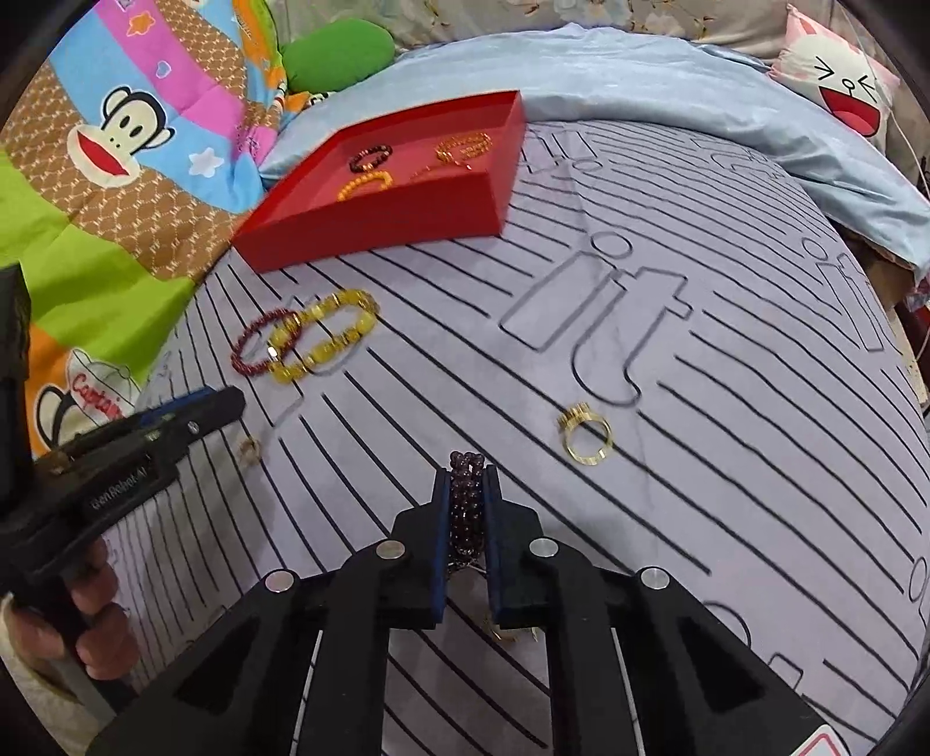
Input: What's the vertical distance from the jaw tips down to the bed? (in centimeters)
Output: 1.6
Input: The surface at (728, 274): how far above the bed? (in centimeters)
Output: 0.0
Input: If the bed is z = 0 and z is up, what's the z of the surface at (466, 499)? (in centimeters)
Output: 3.2
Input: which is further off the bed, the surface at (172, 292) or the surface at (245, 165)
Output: surface at (245, 165)
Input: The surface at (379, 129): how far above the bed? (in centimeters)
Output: 2.9
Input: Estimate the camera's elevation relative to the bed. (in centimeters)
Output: 14.3
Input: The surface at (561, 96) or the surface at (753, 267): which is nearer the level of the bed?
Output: surface at (753, 267)
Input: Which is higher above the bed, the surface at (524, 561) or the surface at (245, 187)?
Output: surface at (524, 561)
